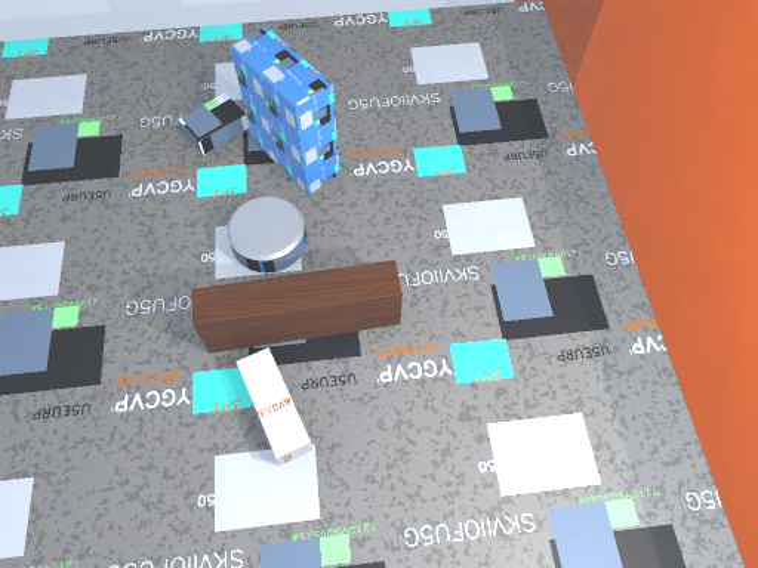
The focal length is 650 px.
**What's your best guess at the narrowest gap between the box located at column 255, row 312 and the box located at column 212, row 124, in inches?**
9 in

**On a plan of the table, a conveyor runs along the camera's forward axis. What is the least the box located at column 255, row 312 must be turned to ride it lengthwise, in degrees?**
80°

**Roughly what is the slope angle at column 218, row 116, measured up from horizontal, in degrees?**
0°

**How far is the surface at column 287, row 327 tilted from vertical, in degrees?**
0°

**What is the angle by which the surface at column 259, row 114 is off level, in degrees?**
90°

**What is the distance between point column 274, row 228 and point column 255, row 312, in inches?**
5 in

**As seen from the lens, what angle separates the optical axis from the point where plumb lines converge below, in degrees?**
29°

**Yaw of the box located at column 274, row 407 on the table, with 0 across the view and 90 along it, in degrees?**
64°

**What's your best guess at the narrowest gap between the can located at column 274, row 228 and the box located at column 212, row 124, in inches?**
4 in

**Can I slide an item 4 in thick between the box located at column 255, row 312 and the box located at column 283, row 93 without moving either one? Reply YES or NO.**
YES

